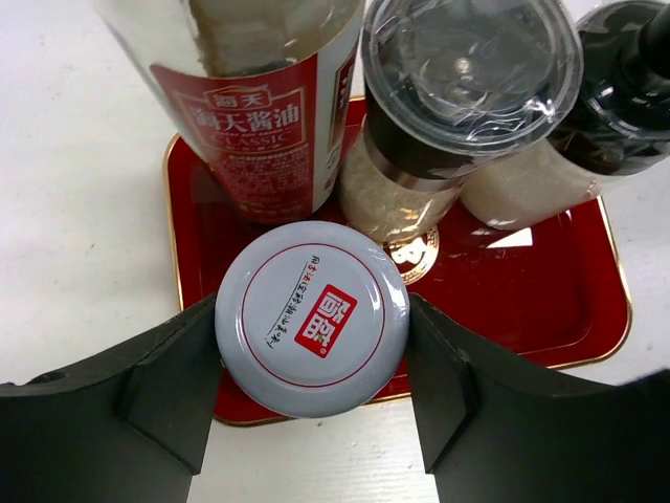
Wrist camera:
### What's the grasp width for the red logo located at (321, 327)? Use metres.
Something like 0.010 metres.

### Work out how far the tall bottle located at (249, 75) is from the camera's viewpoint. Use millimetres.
It's roughly 86 millimetres from the lens.

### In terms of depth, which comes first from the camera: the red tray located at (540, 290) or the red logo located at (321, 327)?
That's the red logo.

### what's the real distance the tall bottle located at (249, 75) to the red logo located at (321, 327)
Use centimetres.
I'd say 6.9 centimetres.

